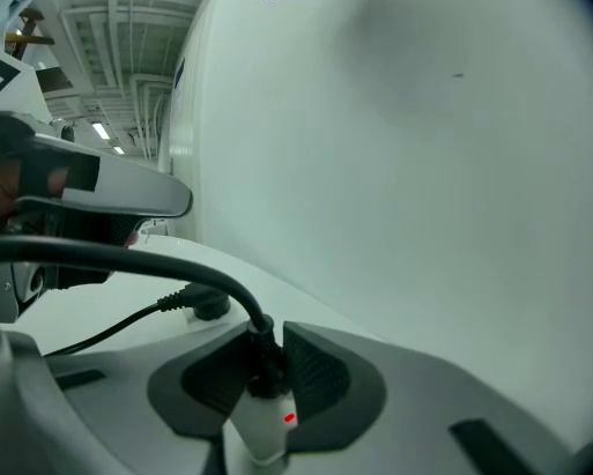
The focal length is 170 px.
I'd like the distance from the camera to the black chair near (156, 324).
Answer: I can't answer that: there isn't a black chair in the photo.
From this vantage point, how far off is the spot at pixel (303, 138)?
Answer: ~0.220 metres
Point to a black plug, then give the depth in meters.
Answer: (266, 371), 0.088 metres
